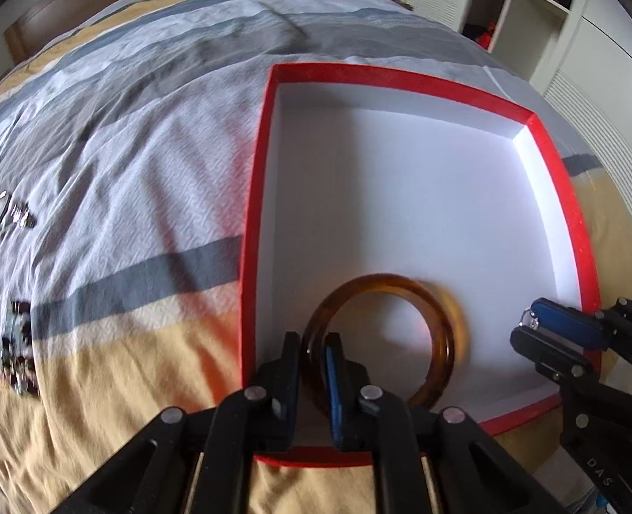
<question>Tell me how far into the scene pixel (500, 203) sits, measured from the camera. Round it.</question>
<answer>16 centimeters</answer>
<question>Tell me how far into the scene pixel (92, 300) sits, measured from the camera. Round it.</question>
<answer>11 centimeters</answer>
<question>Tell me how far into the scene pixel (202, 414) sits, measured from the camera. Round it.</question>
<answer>7 centimeters</answer>
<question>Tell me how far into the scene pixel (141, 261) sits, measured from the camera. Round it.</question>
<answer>13 centimeters</answer>
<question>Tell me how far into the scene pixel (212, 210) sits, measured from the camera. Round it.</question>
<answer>14 centimeters</answer>
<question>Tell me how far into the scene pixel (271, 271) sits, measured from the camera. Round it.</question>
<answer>13 centimeters</answer>
